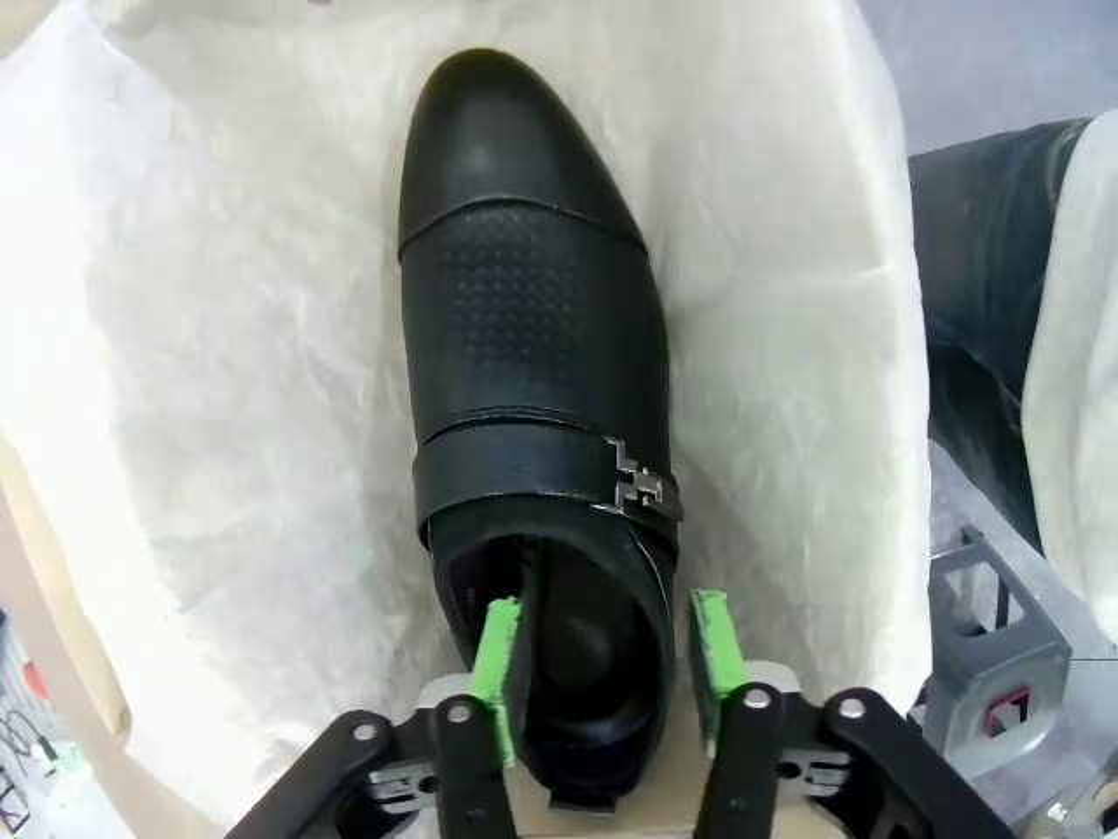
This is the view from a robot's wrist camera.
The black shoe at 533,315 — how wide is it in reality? Around 8.1 cm, I'd say.
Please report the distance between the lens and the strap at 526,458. I'd estimate 16.5 cm.
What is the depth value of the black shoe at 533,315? I'd say 18.8 cm.
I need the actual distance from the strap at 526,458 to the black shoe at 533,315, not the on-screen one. Around 4.8 cm.
